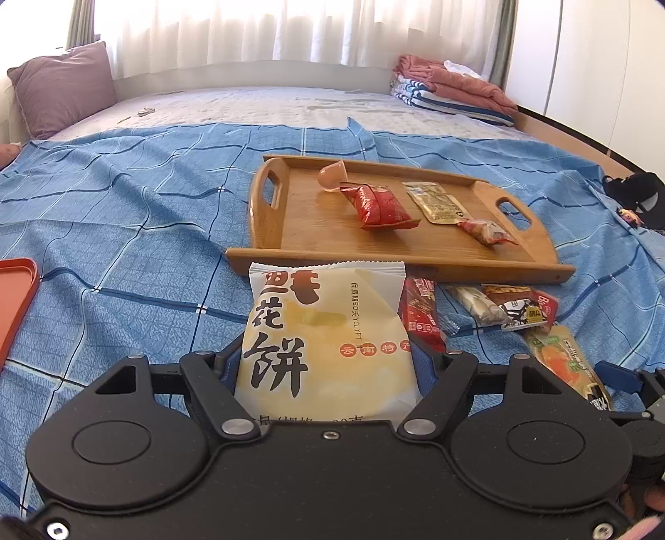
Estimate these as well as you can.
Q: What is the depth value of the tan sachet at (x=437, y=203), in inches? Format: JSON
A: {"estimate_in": 15.4}
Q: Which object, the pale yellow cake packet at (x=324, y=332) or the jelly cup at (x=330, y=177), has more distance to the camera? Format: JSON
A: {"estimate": "jelly cup"}
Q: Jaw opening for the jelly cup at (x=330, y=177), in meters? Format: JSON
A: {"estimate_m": 0.037}
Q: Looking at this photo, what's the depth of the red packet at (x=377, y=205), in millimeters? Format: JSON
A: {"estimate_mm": 309}
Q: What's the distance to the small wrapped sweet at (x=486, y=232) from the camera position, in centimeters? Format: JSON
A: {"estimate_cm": 31.6}
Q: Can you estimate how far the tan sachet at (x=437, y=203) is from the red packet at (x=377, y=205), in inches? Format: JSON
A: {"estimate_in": 5.0}
